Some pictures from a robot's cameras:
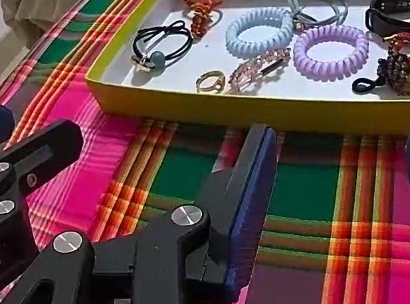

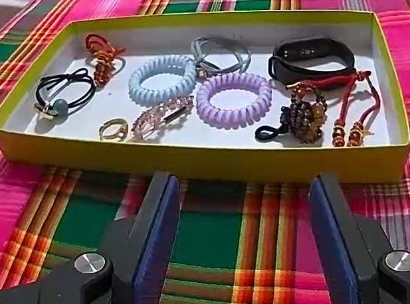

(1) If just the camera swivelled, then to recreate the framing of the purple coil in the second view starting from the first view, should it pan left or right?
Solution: Right
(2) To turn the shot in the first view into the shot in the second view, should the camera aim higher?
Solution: Yes
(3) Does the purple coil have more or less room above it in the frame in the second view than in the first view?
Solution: More
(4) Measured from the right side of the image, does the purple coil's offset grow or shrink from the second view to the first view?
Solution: Shrink
